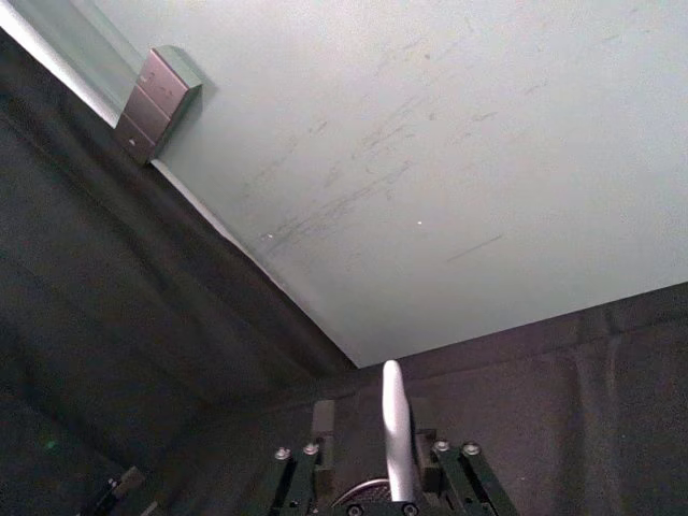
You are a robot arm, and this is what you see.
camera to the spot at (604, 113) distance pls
About 21.2 inches.
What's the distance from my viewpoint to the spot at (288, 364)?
About 40.1 inches.
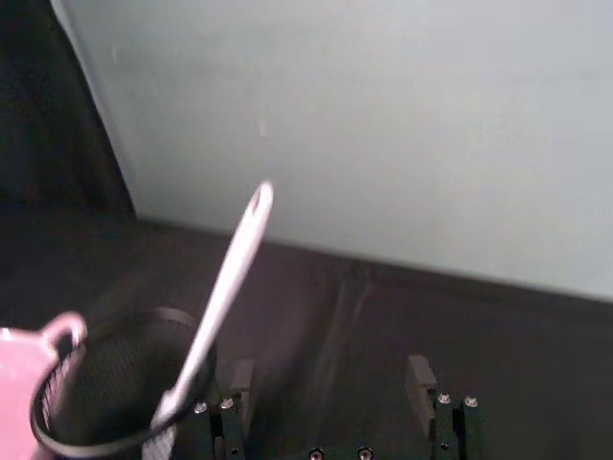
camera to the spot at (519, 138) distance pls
About 22.9 inches.
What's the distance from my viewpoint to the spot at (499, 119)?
About 22.7 inches.
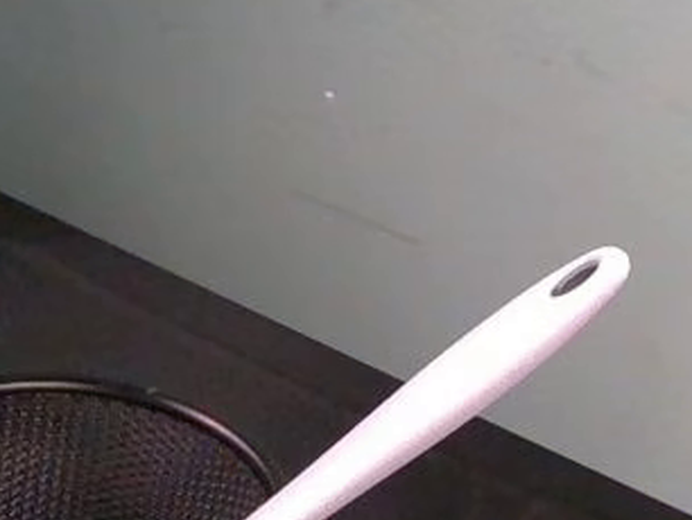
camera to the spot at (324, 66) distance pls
About 29.2 inches.
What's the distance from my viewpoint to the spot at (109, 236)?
About 34.8 inches.
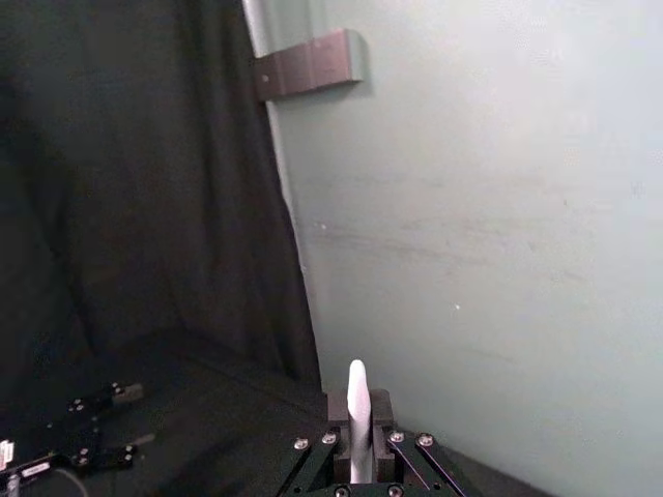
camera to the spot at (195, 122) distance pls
About 34.3 inches.
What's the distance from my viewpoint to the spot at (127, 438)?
About 23.7 inches.
